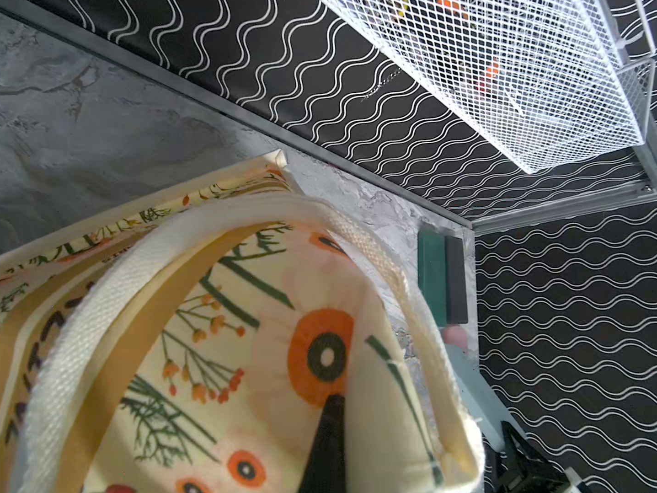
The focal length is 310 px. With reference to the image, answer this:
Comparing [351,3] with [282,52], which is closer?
[351,3]

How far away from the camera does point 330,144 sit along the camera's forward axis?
1.899ft

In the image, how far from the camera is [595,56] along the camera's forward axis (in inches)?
7.60

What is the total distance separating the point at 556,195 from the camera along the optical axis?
68.9 centimetres

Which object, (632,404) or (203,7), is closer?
(203,7)

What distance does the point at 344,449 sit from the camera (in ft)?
0.231

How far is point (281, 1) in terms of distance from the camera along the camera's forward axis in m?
0.345

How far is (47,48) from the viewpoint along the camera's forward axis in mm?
356

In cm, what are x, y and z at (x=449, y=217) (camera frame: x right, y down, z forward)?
(33.3, -7.6, 81.5)

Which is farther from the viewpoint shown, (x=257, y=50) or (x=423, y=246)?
(x=423, y=246)

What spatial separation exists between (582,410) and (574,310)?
7.69 inches

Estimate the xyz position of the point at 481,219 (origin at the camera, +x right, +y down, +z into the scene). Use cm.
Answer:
(45.0, -7.3, 86.0)

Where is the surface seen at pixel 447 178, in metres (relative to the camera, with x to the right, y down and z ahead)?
(0.268, -0.142, 0.664)

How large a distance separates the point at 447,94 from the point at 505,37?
5.7cm

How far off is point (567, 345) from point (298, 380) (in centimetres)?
79.2

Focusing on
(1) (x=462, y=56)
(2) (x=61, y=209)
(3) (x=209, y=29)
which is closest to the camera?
(1) (x=462, y=56)

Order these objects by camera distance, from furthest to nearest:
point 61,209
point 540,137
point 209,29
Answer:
1. point 209,29
2. point 61,209
3. point 540,137

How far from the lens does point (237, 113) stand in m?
0.484

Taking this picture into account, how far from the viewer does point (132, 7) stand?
36.9 cm

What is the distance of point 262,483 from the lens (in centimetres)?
11.0

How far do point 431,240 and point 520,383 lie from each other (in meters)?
0.401

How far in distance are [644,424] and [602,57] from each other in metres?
0.680

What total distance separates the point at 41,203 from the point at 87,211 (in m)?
0.035
